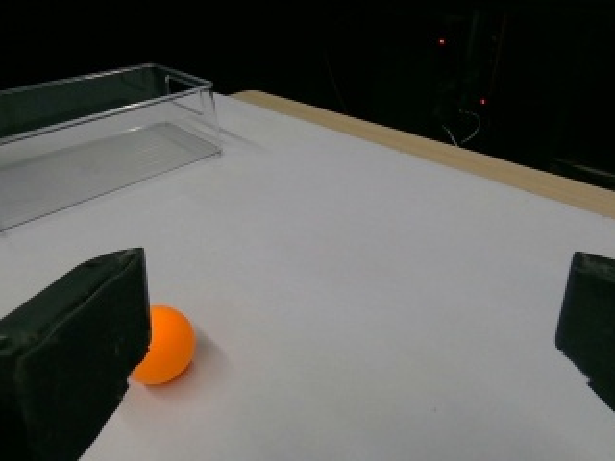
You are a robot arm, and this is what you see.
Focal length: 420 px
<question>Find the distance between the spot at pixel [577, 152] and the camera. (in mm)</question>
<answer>Its depth is about 1485 mm.</answer>
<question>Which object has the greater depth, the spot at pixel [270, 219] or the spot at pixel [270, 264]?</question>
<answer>The spot at pixel [270, 219] is farther.</answer>
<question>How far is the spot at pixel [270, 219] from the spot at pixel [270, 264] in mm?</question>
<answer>Approximately 61 mm.</answer>
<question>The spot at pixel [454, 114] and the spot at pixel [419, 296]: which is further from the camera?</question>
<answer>That's the spot at pixel [454, 114].</answer>
